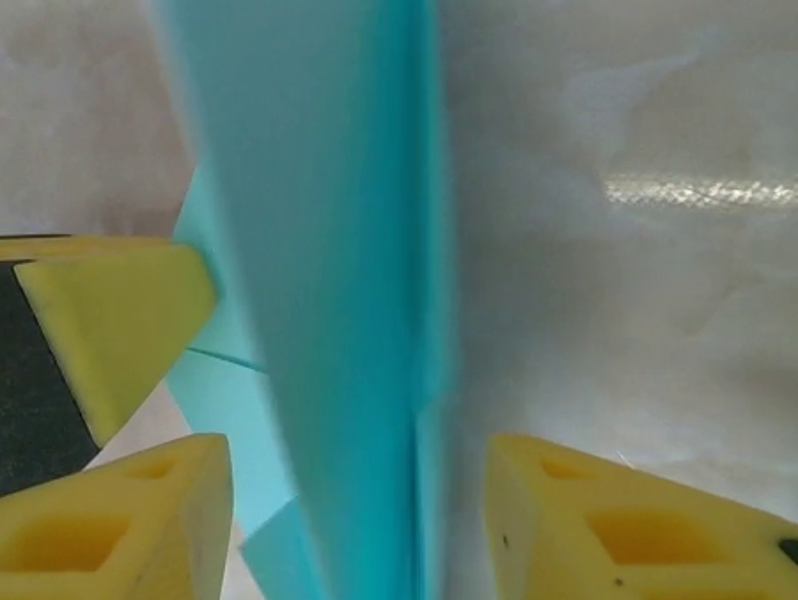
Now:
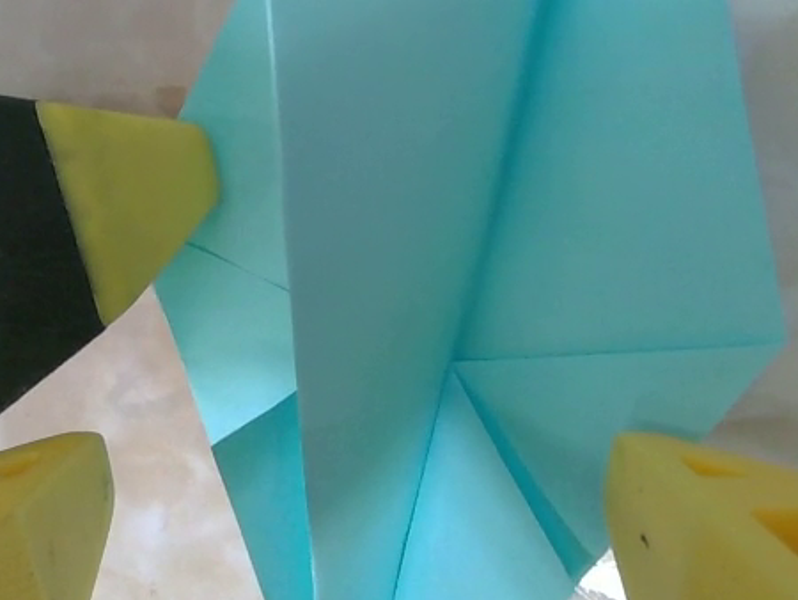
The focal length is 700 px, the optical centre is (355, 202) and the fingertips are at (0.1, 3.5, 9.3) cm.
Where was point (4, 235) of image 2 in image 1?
[2, 381]
